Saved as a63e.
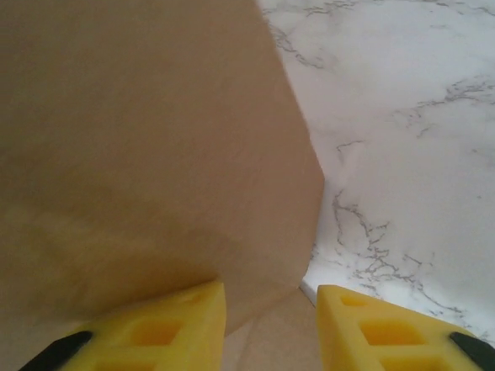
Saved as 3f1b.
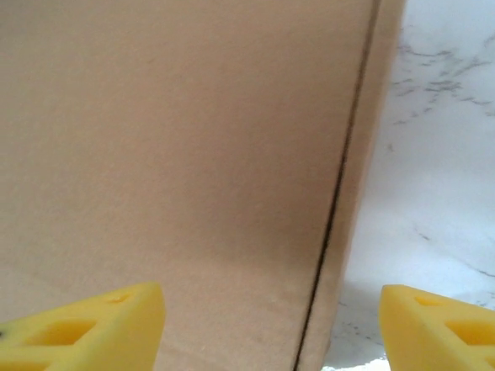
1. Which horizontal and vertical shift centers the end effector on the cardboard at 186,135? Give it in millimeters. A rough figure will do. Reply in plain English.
The planar move that aligns the end effector with the cardboard at 186,135 is 37 mm left and 26 mm up.
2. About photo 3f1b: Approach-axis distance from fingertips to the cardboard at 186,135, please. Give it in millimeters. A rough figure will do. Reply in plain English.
In the gripper's forward direction, the gap from the tips to the cardboard at 186,135 measures 68 mm.
